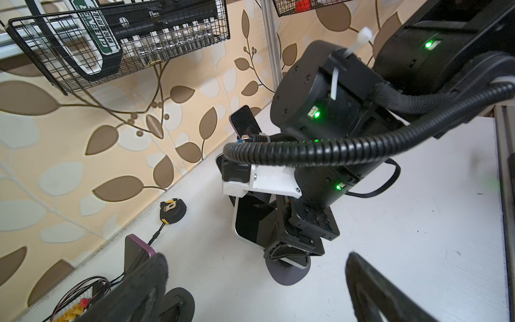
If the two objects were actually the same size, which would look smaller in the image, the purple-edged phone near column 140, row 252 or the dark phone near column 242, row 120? The dark phone.
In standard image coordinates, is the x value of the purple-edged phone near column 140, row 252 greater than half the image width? No.
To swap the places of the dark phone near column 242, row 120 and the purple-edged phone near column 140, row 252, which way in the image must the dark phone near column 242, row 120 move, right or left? Left.
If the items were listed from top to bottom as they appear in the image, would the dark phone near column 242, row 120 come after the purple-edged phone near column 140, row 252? No.
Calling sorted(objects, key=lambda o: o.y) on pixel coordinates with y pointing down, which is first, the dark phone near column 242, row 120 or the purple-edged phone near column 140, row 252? The dark phone.
